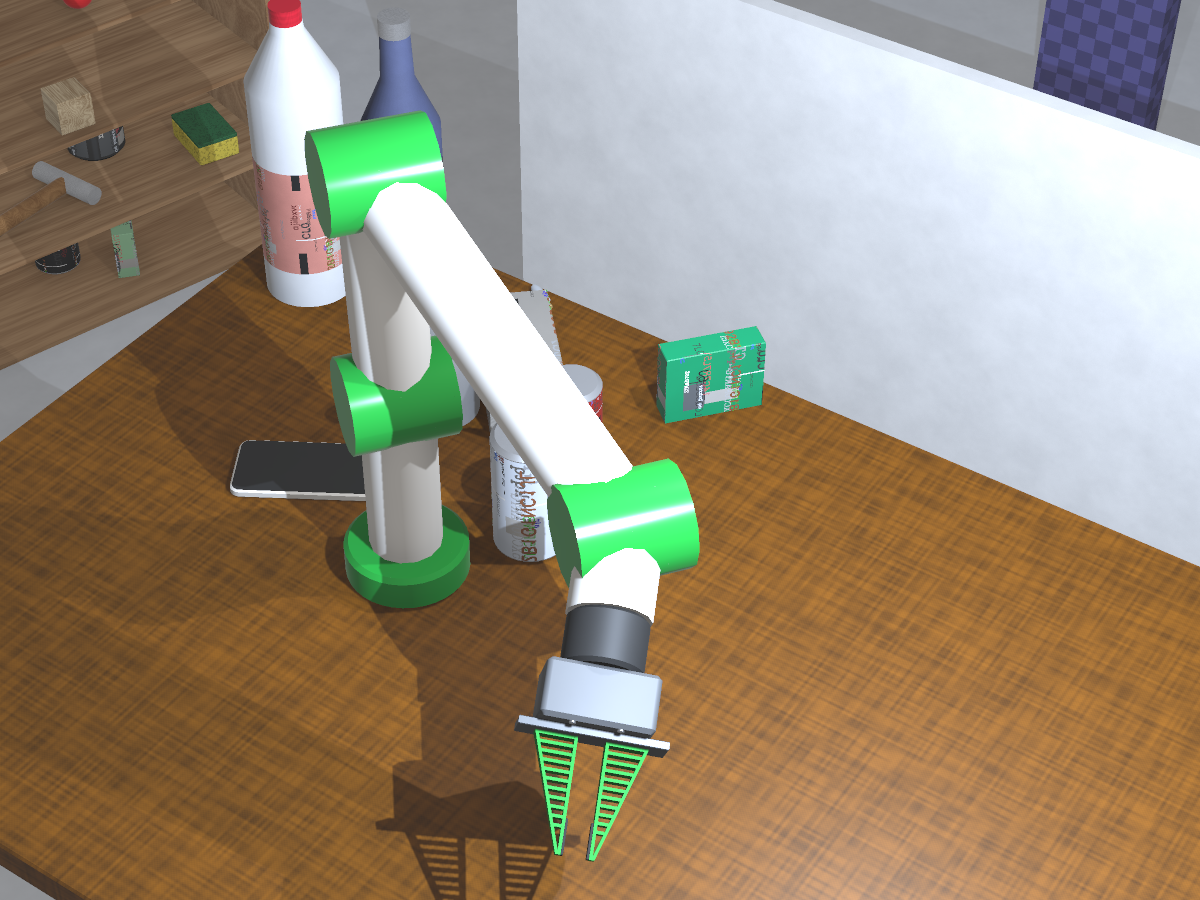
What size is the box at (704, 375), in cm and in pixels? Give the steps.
Actual span ≈ 10.1 cm
Edges: (657, 384), (764, 364)
Span in the image = sqrt((764 - 657)^2 + (384 - 364)^2) = 109 px
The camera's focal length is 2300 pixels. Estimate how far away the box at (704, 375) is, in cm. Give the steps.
Depth = focal length * actual span / span in the image = 2300 * 10.1 / 109 = 213.1 cm
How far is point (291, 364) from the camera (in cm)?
217.2
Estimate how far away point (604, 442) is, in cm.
164.2
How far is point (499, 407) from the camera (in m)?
1.65
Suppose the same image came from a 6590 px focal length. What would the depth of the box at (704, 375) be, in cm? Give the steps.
Depth = focal length * actual span / span in the image = 6590 * 10.1 / 109 = 610.6 cm
